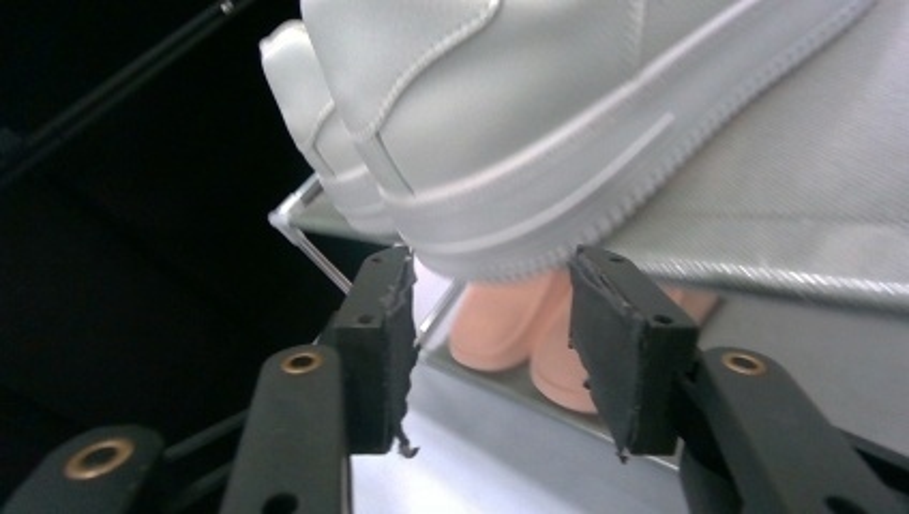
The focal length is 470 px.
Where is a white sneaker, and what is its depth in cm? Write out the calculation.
Position in the image: (314, 123)
Edges: (274, 30), (366, 233)
Size in the image = √((366 - 274)² + (233 - 30)²) = 223 px
Physical size ≈ 9.6 cm
Distance = focal length × physical size / size in the image = 470 × 9.6 / 223 = 20.2 cm
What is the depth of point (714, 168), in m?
0.149
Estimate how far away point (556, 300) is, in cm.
37.6
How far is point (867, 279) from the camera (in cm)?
10.0
